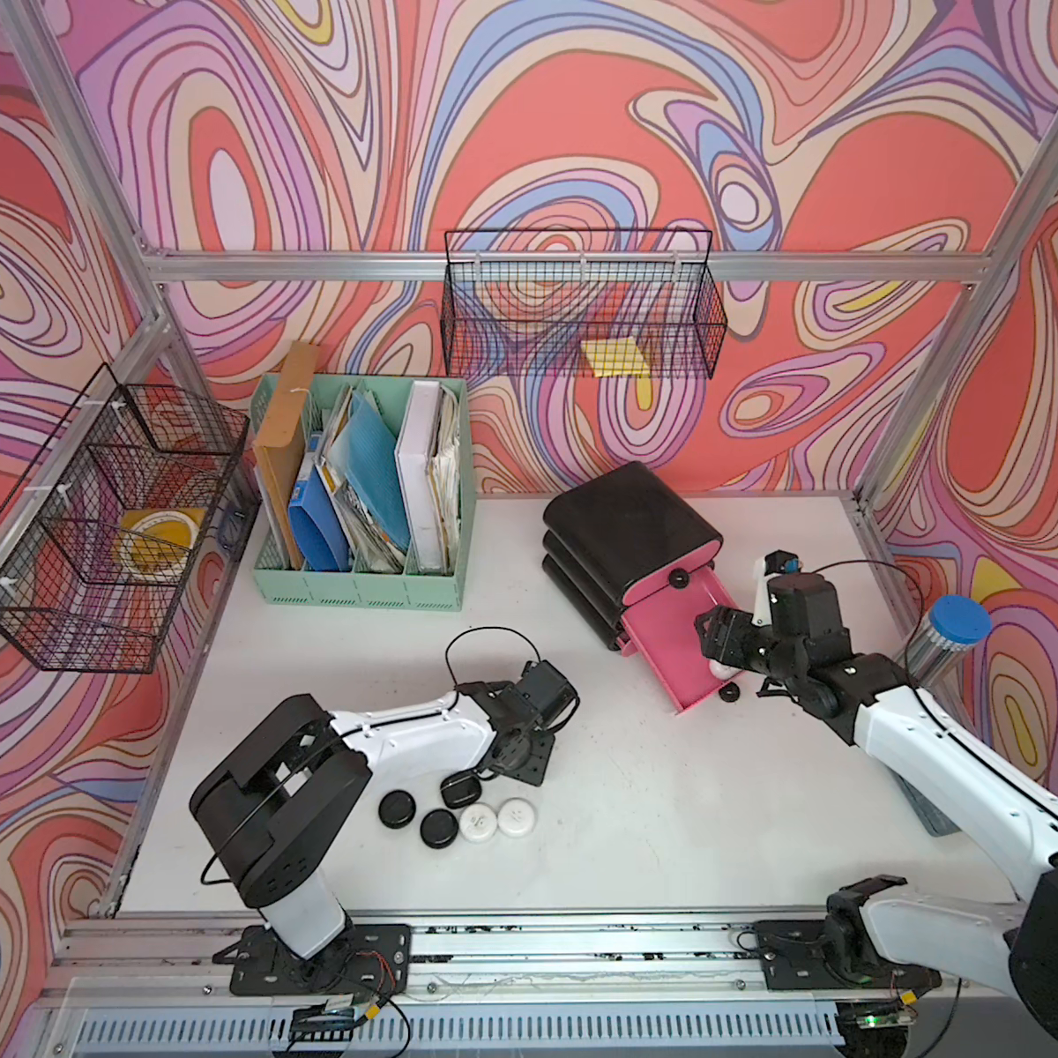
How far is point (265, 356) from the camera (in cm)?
103.5
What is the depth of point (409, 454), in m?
0.914
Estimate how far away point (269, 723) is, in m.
0.491
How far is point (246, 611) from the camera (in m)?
1.071
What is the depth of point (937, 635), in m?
0.817
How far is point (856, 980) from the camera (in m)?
0.721
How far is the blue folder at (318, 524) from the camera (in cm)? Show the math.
Edges: (303, 475), (332, 572)
Physical size ≈ 16.0 cm
Size in the image = √((332 - 303)² + (572 - 475)²) = 101 px
Focal length ≈ 650 px
Distance = focal length × physical size / size in the image = 650 × 16.0 / 101 = 103.0 cm
